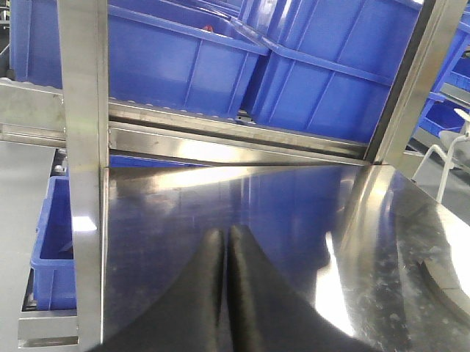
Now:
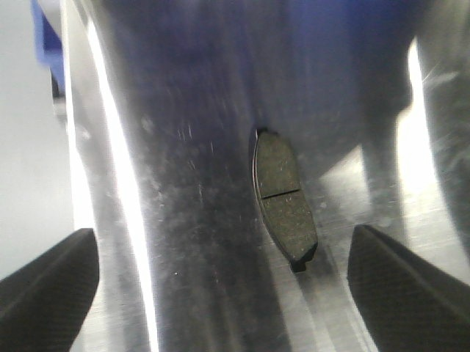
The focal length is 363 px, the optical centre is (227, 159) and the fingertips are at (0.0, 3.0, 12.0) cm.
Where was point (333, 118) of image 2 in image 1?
[266, 269]
